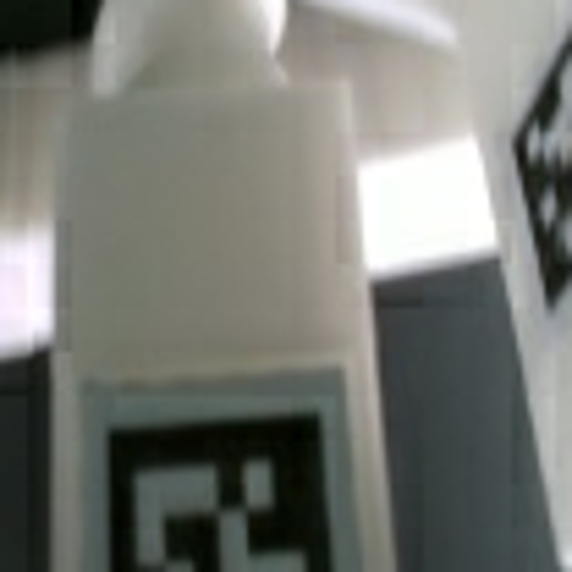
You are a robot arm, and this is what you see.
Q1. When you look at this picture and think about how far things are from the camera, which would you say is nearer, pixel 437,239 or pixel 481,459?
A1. pixel 437,239

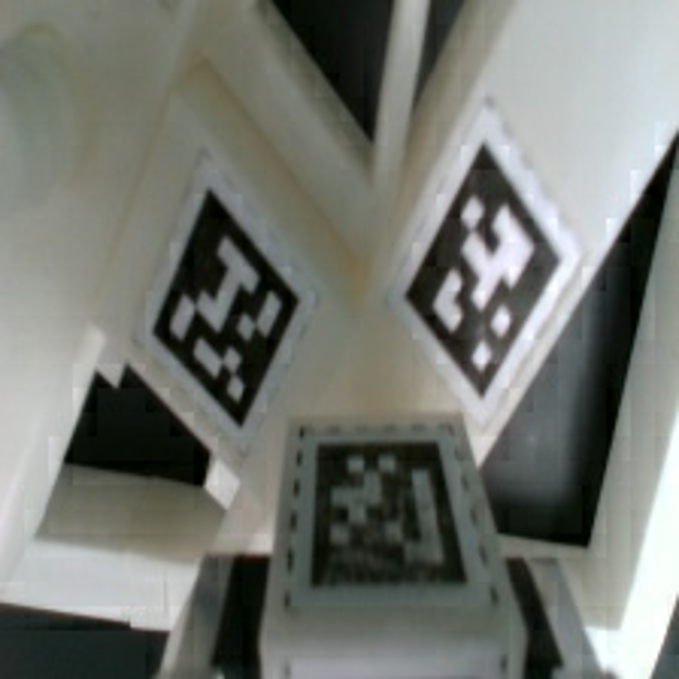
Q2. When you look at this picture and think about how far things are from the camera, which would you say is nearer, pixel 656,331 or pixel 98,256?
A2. pixel 98,256

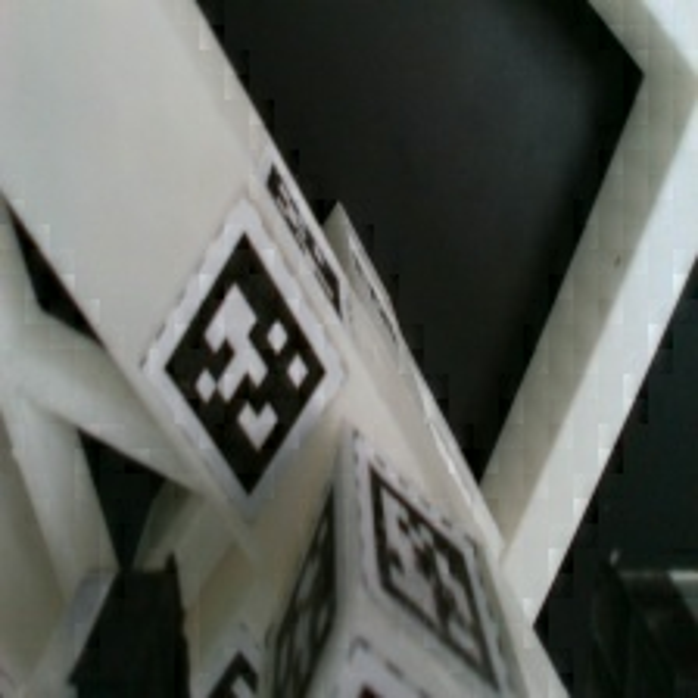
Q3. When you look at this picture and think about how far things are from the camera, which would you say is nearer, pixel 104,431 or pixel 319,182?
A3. pixel 104,431

